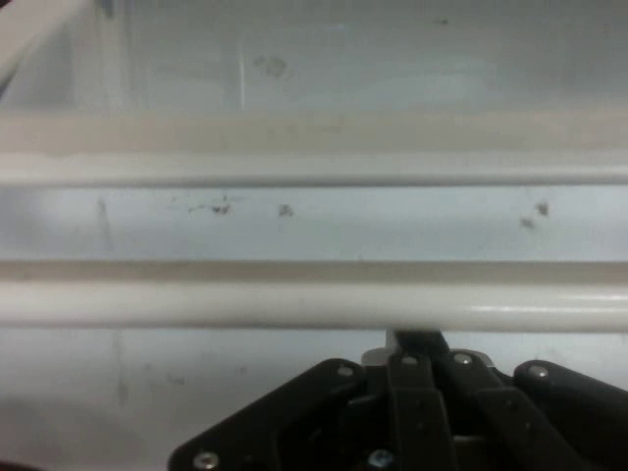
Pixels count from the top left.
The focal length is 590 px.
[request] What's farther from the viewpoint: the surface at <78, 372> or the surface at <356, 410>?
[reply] surface at <78, 372>
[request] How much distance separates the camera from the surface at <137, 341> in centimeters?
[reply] 30.9
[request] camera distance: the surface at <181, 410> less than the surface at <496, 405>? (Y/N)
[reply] N
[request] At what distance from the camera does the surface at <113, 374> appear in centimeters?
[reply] 31.0
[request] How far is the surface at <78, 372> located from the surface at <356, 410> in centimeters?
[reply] 23.0
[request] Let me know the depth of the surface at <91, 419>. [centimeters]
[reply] 31.1
